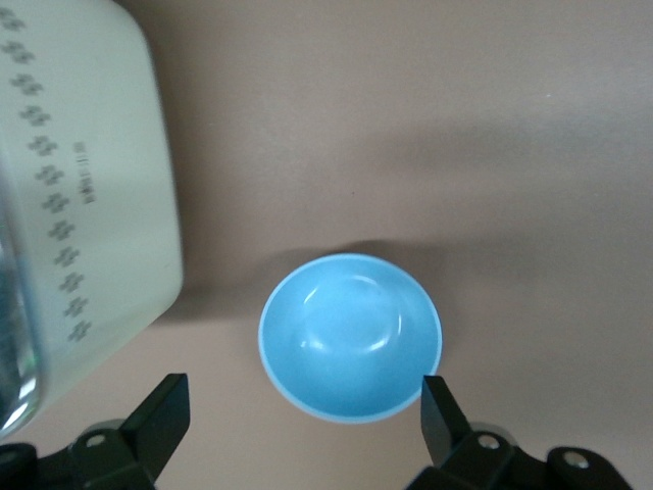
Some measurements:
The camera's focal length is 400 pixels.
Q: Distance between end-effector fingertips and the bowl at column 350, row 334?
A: 0.163 m.
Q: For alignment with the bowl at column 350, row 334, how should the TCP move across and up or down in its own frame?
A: Right 0.027 m; down 0.021 m.
